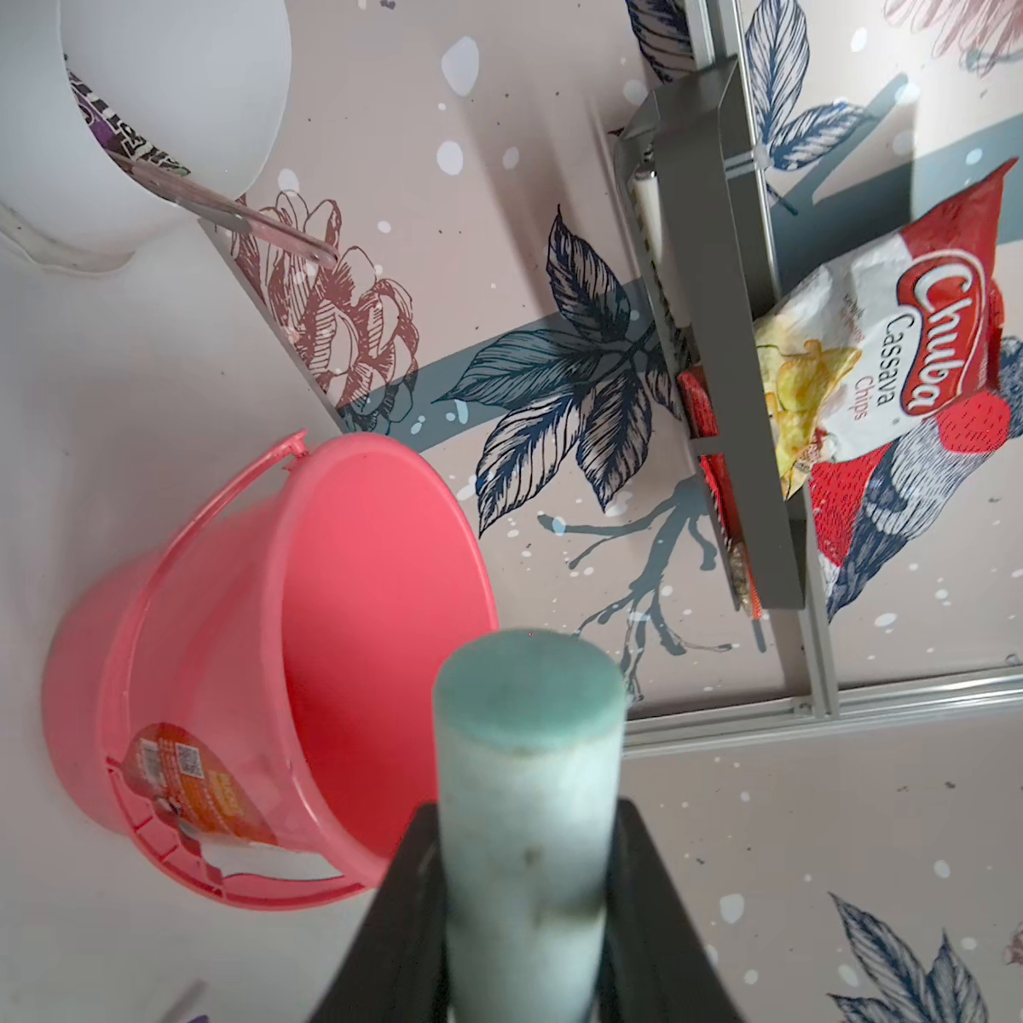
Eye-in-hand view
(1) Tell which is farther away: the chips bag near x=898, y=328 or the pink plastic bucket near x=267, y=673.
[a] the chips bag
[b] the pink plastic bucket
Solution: [a]
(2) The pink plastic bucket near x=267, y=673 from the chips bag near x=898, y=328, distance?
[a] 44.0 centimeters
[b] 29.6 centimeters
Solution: [a]
